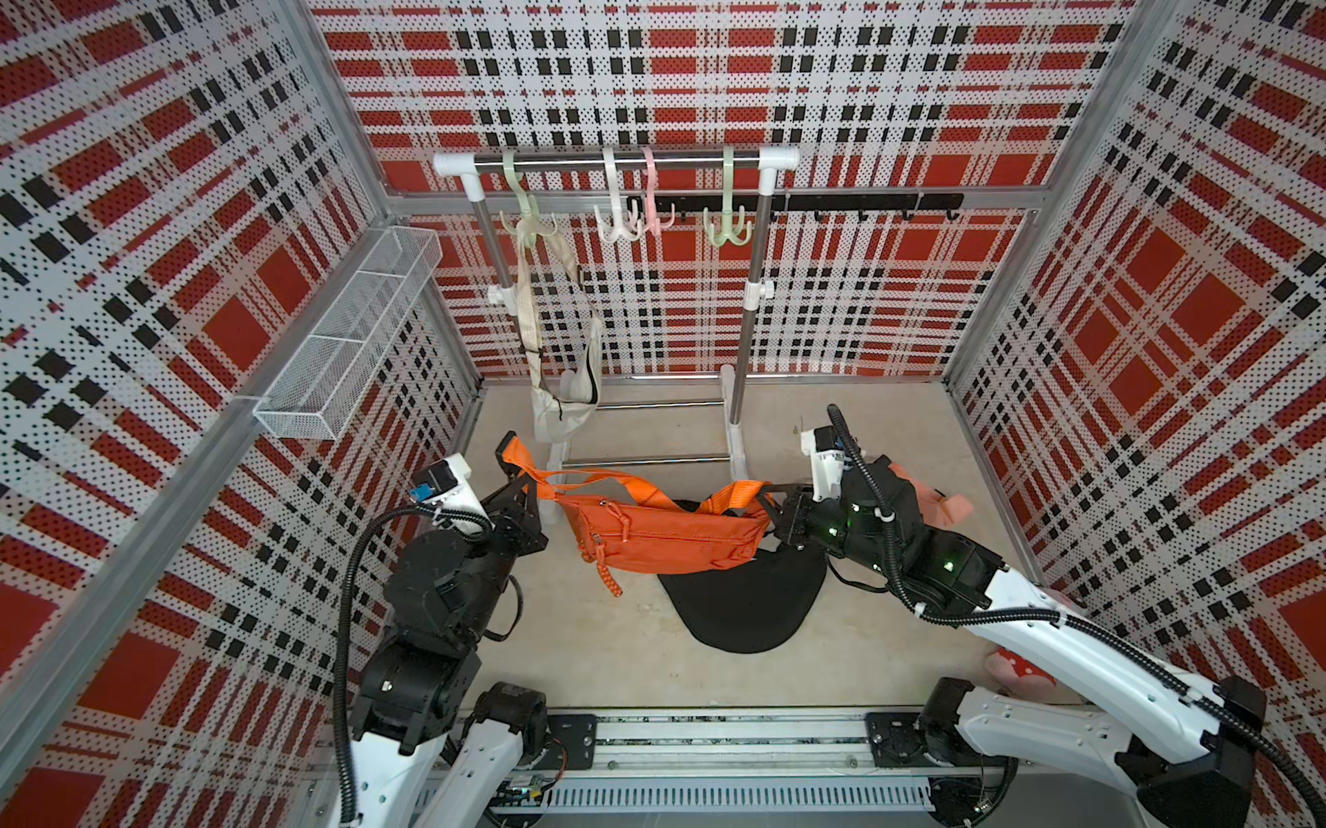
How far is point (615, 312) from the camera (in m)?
1.15
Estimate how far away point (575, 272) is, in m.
0.86
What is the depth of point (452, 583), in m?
0.44
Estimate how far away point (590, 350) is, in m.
0.99
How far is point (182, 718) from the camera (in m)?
0.56
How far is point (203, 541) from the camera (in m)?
0.59
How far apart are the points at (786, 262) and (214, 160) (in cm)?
88.5
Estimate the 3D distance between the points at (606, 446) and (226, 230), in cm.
68.9
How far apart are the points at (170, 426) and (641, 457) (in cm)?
69.9
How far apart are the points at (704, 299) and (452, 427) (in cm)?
66.3
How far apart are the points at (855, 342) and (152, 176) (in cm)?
118.6
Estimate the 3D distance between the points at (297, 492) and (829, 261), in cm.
100.7
